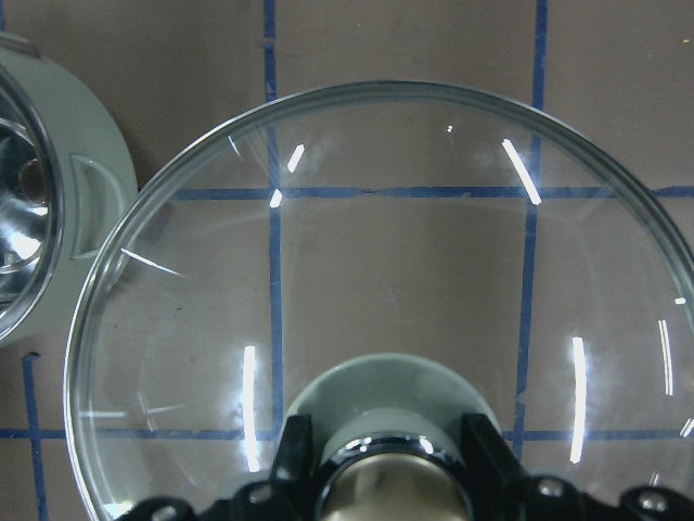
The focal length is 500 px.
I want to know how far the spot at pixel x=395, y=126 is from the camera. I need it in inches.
17.9
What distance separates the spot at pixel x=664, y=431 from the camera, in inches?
16.6
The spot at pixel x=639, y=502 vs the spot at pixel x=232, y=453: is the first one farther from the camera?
nope
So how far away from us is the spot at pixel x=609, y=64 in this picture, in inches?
17.3
